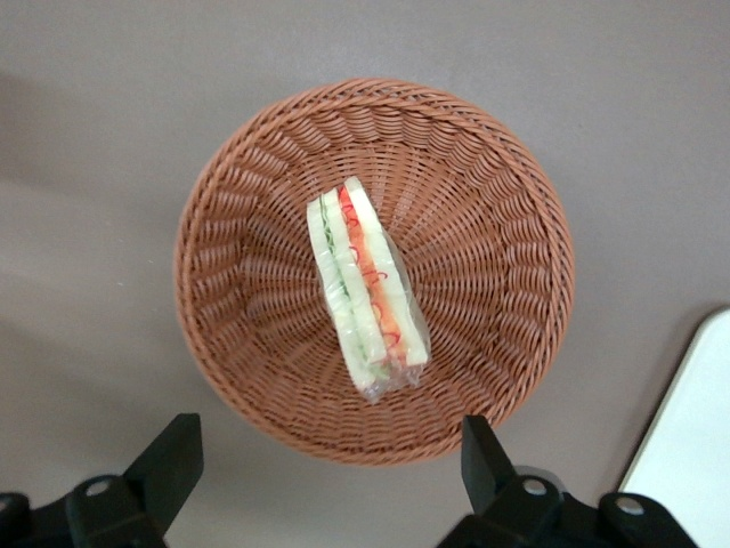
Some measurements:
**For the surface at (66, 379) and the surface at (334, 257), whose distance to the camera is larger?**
the surface at (66, 379)

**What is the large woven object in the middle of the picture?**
Basket

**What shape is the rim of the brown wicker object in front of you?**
Its rim is round.

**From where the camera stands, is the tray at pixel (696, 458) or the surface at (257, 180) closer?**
the surface at (257, 180)

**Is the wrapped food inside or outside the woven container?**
Inside

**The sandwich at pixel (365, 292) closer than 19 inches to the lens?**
yep

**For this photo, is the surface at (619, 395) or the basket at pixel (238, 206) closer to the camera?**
the basket at pixel (238, 206)

